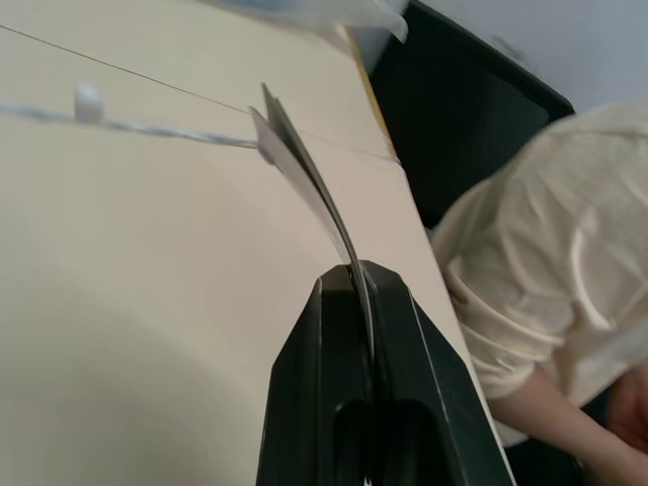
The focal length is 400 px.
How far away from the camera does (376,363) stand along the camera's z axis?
0.208 ft

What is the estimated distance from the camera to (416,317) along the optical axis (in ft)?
0.227

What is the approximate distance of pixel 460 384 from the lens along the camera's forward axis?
0.060m

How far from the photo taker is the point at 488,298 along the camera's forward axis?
44.7cm

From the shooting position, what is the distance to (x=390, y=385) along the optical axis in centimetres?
5.9

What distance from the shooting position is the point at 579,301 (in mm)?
410

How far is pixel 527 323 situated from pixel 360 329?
0.436 meters

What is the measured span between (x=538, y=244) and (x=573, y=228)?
0.116 ft

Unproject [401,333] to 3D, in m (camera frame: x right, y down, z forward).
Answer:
(0.014, 0.015, 0.066)

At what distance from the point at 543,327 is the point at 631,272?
3.93 inches

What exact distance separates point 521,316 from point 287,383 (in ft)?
1.445

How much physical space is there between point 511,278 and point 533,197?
0.294 ft

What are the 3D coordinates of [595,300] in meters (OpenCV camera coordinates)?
(0.288, 0.059, 0.414)

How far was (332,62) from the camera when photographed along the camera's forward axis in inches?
19.13

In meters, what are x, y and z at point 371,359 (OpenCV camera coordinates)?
(0.008, 0.019, 0.064)

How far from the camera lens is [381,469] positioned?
6.4 centimetres

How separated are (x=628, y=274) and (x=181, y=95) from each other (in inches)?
16.99

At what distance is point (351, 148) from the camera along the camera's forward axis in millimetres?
374
